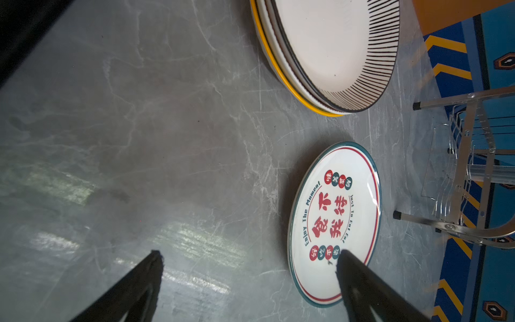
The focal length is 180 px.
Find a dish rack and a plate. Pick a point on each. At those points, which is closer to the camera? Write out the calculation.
Dish rack: pixel (460, 168), depth: about 31.1 cm
Plate: pixel (335, 217), depth: about 24.8 cm
Depths: 24.8 < 31.1
Closer: plate
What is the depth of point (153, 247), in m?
0.14
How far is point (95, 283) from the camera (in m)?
0.12
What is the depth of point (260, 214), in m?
0.19
